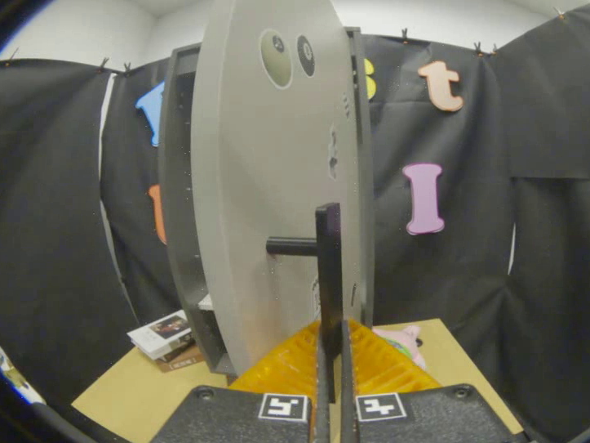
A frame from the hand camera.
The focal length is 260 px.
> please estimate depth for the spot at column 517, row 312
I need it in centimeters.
About 71.5 cm
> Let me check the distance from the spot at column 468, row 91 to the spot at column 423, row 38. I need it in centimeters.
About 34.1 cm
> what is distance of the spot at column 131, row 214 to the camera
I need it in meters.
About 0.943 m
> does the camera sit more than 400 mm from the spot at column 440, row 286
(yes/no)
Yes
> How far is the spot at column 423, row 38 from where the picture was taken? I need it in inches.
About 29.2 in
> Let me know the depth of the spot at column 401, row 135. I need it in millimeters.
About 847 mm
